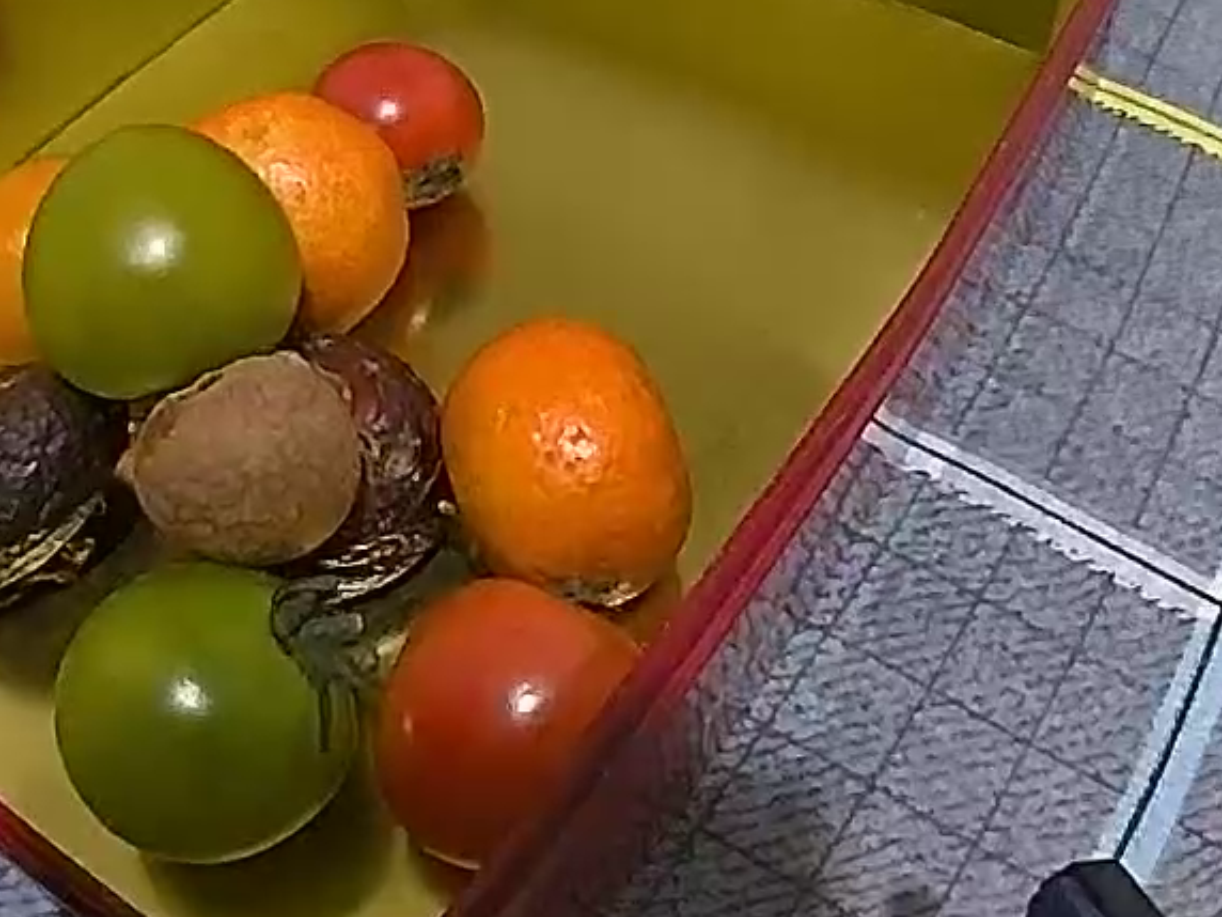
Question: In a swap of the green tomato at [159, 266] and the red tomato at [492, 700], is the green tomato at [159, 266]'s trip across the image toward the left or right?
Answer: right

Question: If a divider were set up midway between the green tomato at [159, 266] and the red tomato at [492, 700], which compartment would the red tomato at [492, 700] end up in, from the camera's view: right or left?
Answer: right

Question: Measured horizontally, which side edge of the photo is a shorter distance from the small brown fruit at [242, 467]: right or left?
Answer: left

